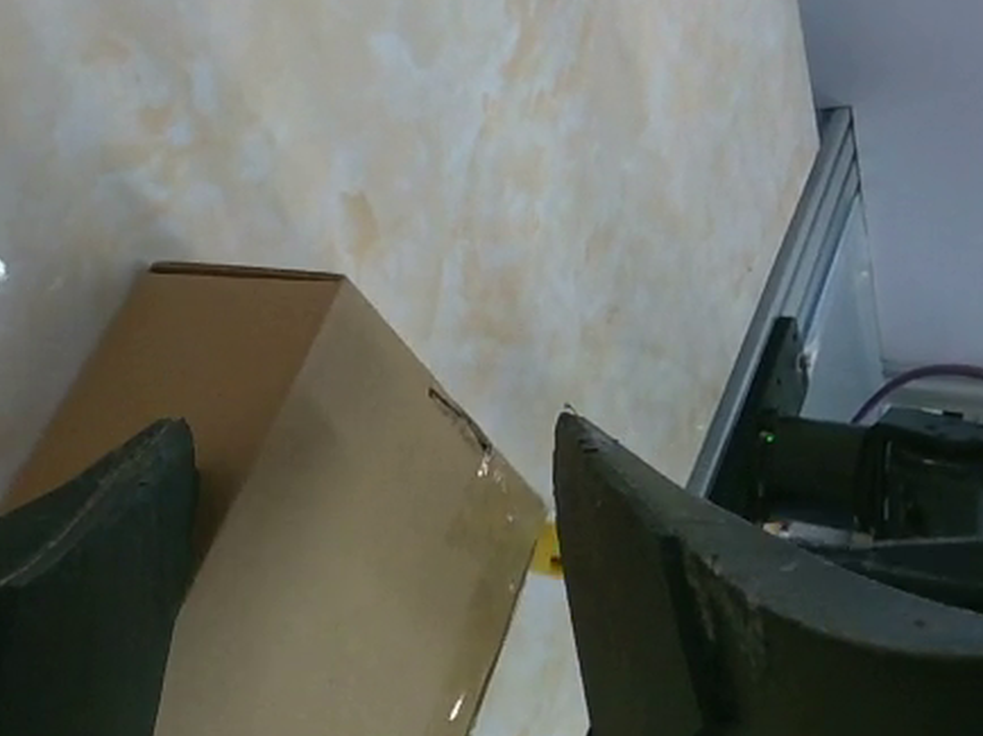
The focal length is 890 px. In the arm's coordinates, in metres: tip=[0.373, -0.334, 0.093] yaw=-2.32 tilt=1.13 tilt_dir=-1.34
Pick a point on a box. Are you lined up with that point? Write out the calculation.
Box: pixel (365, 528)
Going straight down, the gripper lands at: (310, 433)
Error right in the image ≈ 0.016 m
Error up in the image ≈ -0.021 m
Image right, in the arm's axes = (cos(yaw), sin(yaw)) = (cos(-2.32), sin(-2.32)) = (-0.681, -0.732)
Image up, in the arm's axes = (-sin(yaw), cos(yaw)) = (0.732, -0.681)
Move = error right · image right + error up · image up = 0.016 · (-0.681, -0.732) + (-0.021) · (0.732, -0.681) = (-0.026, 0.003) m
Target = tip + move = (0.373, -0.334) + (-0.026, 0.003) = (0.347, -0.331) m
Distance to move = √((-0.026)² + 0.003²) = 0.026 m
Lined up (within 0.02 m)? 0.026 ≥ 0.02, so no
